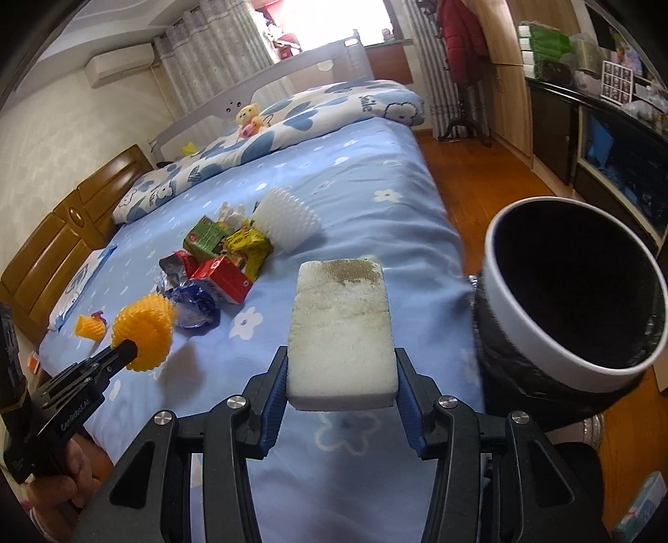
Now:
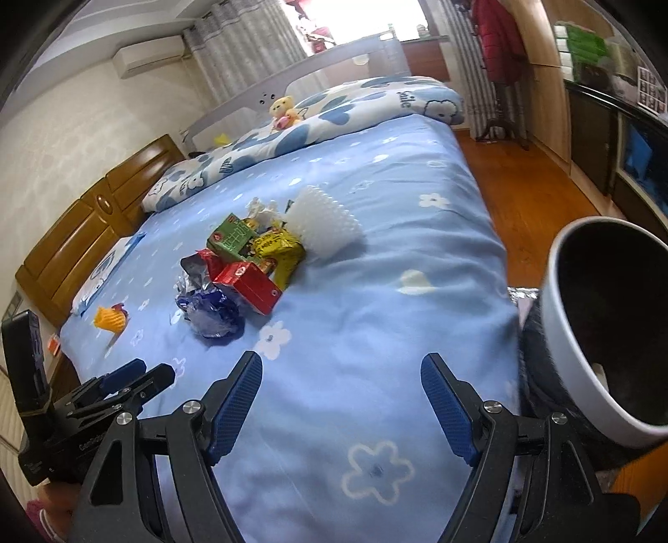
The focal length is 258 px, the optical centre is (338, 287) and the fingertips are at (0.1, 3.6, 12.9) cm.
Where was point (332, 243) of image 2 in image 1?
[295, 237]
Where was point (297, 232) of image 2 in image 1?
[264, 229]
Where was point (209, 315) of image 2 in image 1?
[188, 308]
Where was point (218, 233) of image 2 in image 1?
[194, 233]
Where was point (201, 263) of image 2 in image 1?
[178, 264]
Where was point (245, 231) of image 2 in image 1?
[217, 231]
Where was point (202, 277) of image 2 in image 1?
[179, 276]
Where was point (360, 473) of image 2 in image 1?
[330, 428]
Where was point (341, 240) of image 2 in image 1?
[303, 234]
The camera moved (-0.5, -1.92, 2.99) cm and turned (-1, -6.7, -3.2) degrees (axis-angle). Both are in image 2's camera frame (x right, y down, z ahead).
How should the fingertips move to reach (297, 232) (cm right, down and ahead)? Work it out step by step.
Same point in image 1: (264, 229)
Lens distortion: small
Without the rotation = (264, 229) rotated by (1, 6.7, 3.2) degrees = (299, 223)
Disparity in y = 223 - 232 = -9 px, too small to triangulate
Estimated depth ≈ 25.8 cm
Right of the camera = (x - centre x) × depth / focal length = (297 - 338) × 25.8 / 258 = -4.1 cm
Down from the camera = (y - centre y) × depth / focal length = (232 - 287) × 25.8 / 258 = -5.5 cm
From the fingertips = (right, down, depth) - fingertips = (-4.1, -5.5, 25.8) - (0.1, 3.6, 12.9) = (-4.2, -9.1, 12.9) cm
Between the fingers? no
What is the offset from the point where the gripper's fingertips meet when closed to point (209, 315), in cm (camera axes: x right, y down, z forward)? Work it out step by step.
Same point in image 1: (188, 308)
Lens distortion: too large to triangulate
Estimated depth ≈ 23.9 cm
Right of the camera ≈ -13.2 cm
Down from the camera ≈ 2.9 cm
From the fingertips = (right, down, depth) - fingertips = (-13.2, 2.9, 23.9) - (0.1, 3.6, 12.9) = (-13.3, -0.7, 11.0) cm
Between the fingers? no
